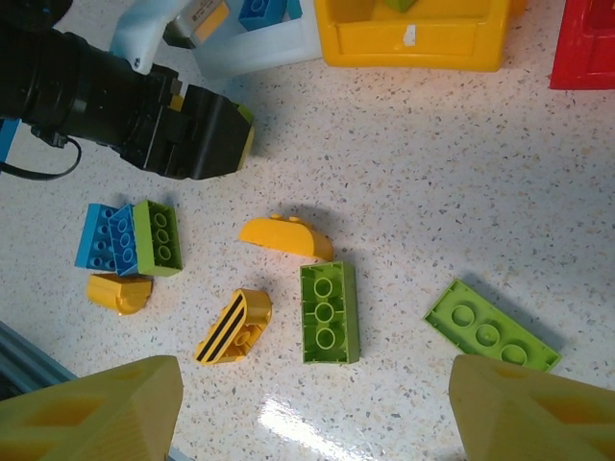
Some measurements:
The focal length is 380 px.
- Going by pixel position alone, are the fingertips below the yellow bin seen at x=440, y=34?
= yes
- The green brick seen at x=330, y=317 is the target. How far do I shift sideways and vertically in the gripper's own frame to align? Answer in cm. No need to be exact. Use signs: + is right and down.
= 1, 9
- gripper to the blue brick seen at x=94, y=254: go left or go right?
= left
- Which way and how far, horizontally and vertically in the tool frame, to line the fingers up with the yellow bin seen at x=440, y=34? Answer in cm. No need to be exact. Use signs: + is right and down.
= 8, -8
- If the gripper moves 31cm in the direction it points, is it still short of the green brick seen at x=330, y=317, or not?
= no
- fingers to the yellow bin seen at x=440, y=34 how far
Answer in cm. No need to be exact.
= 22
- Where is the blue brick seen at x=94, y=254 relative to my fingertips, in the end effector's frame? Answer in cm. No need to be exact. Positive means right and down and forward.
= -21, 10, 24
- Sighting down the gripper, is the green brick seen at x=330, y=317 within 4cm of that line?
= no
